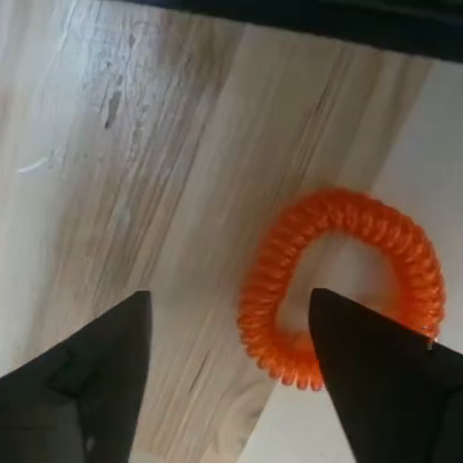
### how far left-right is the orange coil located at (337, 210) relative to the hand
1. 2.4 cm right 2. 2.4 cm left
1

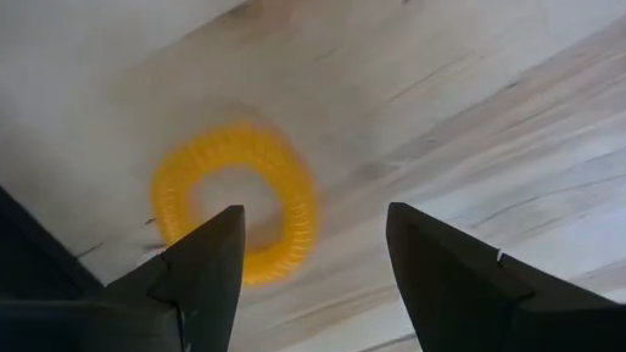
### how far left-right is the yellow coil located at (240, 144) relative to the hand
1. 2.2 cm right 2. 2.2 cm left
2

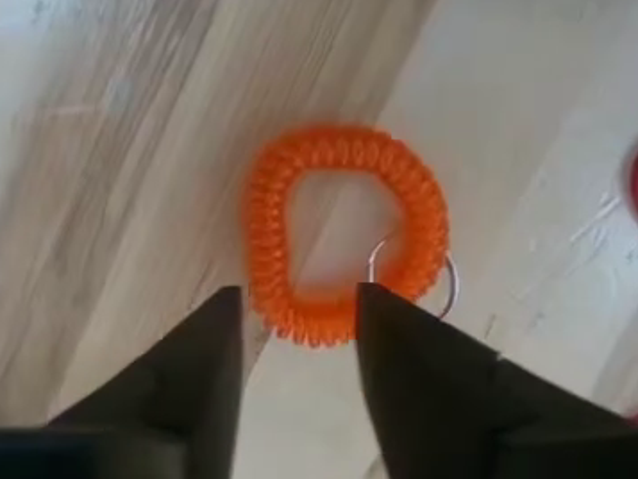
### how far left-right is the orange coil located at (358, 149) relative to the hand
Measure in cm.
1.4 cm right

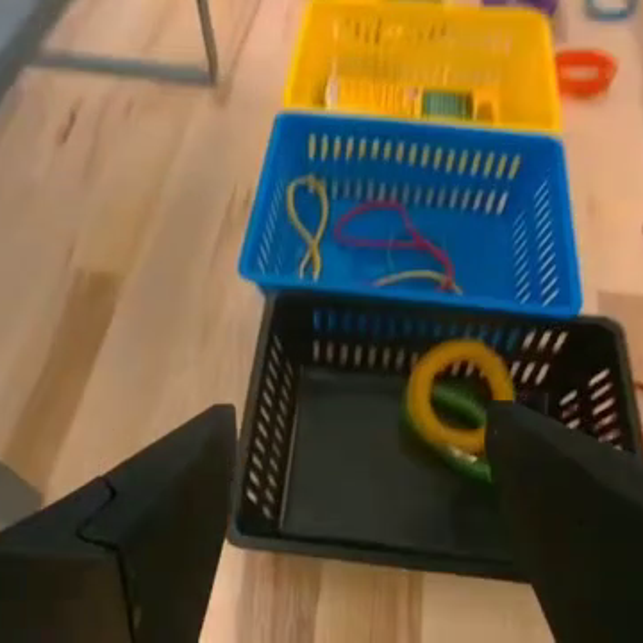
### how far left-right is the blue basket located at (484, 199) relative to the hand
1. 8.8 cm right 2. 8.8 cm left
1

